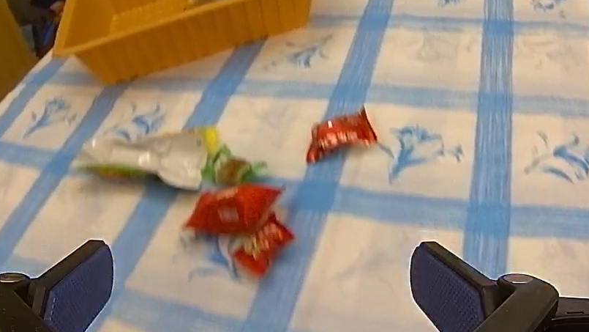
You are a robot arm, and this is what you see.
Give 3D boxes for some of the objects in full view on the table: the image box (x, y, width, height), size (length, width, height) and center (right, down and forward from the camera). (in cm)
- red candy packet: [232, 213, 62, 63], [3.5, 2.2, 2.0], [-2.0, 5.3, 34.7] cm
- red candy packet: [184, 184, 98, 51], [6.0, 2.7, 3.0], [-4.0, 3.2, 36.5] cm

